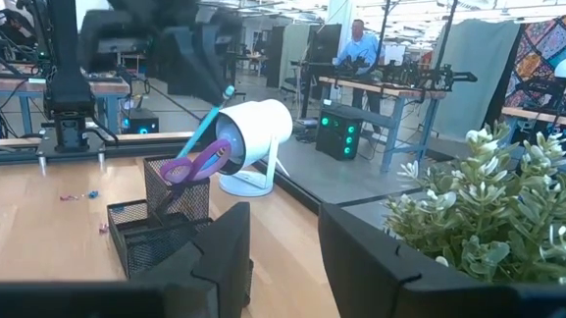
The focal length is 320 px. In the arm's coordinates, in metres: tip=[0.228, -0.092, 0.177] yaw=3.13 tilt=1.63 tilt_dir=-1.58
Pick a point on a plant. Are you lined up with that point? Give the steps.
Plant: pixel (488, 221)
Going straight down, the gripper lands: below the image
Offset right in the image ~ 0.101 m
Offset up in the image ~ 0.037 m
Image right, in the arm's axes = (cos(yaw), sin(yaw)) = (cos(3.13), sin(3.13)) = (-1.000, 0.012)
Image up, in the arm's axes = (-sin(yaw), cos(yaw)) = (-0.012, -1.000)
Move = offset right * image right + offset up * image up = 0.101 * (-1.000, 0.012) + 0.037 * (-0.012, -1.000) = (-0.101, -0.036) m
Goal = tip + move = (0.228, -0.092) + (-0.101, -0.036) = (0.127, -0.128) m
Length of the move = sqrt((-0.101)**2 + (-0.036)**2) = 0.107 m
Lined up (within 0.02 m)? 0.107 >= 0.02, so no
